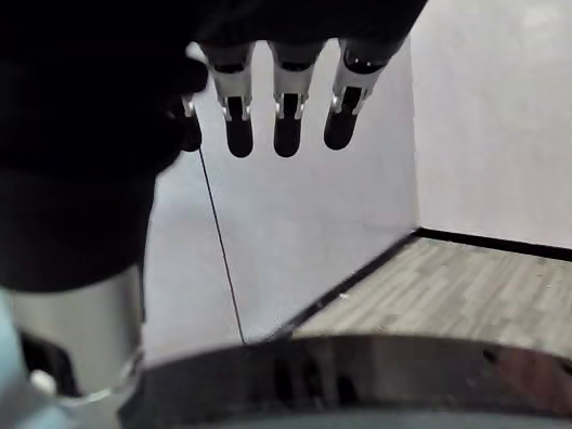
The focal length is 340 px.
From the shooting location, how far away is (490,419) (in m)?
0.064

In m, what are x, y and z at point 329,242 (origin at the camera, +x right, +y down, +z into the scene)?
(0.144, 0.091, 1.107)

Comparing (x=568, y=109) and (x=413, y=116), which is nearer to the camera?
(x=568, y=109)

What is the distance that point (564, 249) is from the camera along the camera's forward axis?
1.131 metres

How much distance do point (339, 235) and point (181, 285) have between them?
1.886 feet

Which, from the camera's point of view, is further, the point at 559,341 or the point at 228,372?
the point at 559,341

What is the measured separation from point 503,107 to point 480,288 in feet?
2.094

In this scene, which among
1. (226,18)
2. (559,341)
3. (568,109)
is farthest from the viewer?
(568,109)

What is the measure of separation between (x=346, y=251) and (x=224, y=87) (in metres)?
1.068

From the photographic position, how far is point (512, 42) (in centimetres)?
112.2

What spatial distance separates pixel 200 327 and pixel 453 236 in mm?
1076

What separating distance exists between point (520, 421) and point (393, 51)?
92 millimetres

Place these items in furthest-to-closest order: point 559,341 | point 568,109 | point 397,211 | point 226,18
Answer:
1. point 397,211
2. point 568,109
3. point 559,341
4. point 226,18

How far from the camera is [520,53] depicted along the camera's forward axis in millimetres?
1118

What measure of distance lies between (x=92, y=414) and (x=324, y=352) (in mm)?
49

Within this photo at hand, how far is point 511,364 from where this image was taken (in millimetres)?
72

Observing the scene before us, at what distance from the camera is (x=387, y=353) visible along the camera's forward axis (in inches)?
2.92

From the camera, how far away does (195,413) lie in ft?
0.214

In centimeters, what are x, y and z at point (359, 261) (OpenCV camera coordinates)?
(26.5, 17.2, 122.4)

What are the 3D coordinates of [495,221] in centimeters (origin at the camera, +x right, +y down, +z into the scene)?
(79.3, 2.7, 129.0)

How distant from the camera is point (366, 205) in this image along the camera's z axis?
4.049ft

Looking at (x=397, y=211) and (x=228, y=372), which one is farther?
(x=397, y=211)

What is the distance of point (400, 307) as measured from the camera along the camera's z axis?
98.1 centimetres
